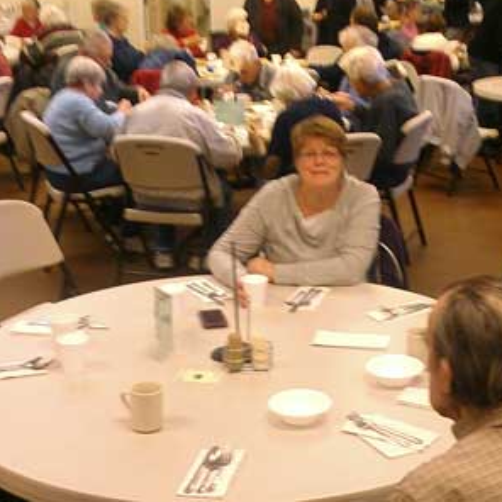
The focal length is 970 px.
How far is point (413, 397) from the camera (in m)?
2.244
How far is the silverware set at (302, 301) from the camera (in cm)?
290.7
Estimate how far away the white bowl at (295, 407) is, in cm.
214.1
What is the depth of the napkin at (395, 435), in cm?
206.2
